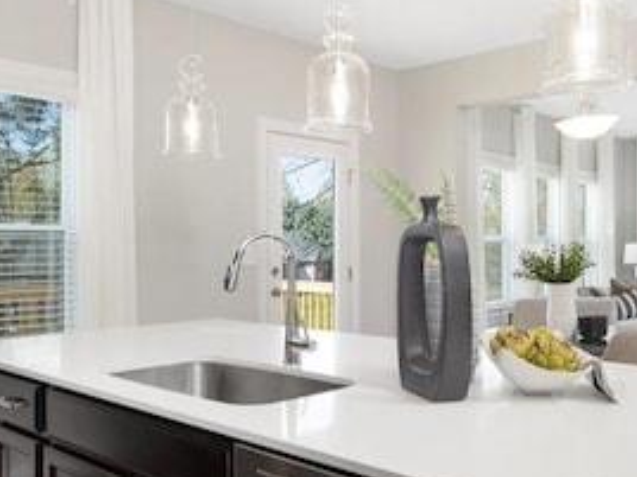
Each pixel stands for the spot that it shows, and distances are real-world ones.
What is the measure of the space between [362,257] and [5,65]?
2.86m

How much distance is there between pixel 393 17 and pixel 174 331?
267 cm

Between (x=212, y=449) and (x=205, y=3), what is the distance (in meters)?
3.63

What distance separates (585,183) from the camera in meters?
8.78

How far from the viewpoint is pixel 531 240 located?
7405mm

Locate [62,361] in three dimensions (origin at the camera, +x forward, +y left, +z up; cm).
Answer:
(234, 79, -39)

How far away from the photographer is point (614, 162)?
29.4 feet

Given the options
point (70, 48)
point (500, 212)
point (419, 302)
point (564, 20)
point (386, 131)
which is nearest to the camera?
point (419, 302)

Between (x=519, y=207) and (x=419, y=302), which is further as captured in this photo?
(x=519, y=207)

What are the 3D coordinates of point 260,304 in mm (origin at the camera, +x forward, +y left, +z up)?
(5019, 380, -469)

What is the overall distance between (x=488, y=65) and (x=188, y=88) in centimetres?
294

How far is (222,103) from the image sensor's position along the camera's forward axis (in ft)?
15.9

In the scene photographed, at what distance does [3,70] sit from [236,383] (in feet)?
7.89

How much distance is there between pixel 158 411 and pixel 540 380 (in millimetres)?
883

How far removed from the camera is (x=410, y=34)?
5.05 meters

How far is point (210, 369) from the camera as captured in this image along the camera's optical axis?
2451 mm

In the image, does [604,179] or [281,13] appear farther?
[604,179]

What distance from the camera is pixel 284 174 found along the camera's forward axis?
17.1 feet

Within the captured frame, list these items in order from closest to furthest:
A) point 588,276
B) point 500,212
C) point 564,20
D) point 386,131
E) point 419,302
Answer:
point 419,302 → point 564,20 → point 386,131 → point 500,212 → point 588,276

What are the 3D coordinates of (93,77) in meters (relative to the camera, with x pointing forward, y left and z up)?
(4.13, 1.22, 0.89)

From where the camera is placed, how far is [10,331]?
396cm

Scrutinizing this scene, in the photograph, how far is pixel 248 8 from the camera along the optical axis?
464 centimetres

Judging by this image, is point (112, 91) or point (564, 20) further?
point (112, 91)
